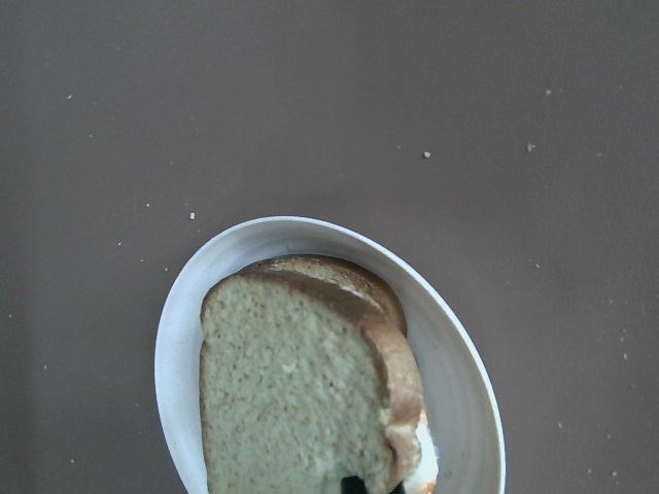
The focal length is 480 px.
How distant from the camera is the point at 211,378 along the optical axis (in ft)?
0.64

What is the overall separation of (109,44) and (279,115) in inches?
5.82

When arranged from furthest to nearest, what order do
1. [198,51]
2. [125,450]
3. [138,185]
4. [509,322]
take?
[125,450] → [138,185] → [198,51] → [509,322]

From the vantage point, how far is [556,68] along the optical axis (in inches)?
7.44

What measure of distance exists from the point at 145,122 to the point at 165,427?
0.627 ft

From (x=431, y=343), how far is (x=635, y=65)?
138 mm

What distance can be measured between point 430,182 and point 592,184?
6.5cm

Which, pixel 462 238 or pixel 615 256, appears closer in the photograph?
pixel 615 256

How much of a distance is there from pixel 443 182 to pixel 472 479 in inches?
5.24

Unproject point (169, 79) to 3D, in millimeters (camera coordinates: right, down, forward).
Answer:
(-99, -102, 292)

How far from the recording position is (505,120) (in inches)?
7.89

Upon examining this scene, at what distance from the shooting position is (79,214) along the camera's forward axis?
35.2cm

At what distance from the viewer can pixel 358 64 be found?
23.0 centimetres

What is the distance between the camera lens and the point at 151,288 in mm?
322

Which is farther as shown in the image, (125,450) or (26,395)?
(26,395)

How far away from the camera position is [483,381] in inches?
7.49

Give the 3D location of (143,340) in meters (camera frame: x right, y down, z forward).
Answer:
(-0.131, 0.066, 0.332)

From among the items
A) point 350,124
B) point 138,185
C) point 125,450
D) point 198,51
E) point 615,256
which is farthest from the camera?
point 125,450

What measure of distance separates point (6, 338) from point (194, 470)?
0.26 m

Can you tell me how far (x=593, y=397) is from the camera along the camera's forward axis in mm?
195

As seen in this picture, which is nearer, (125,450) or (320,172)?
(320,172)

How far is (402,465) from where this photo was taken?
13.7 centimetres

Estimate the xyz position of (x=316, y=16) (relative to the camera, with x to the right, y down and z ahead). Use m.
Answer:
(-0.007, -0.115, 0.238)
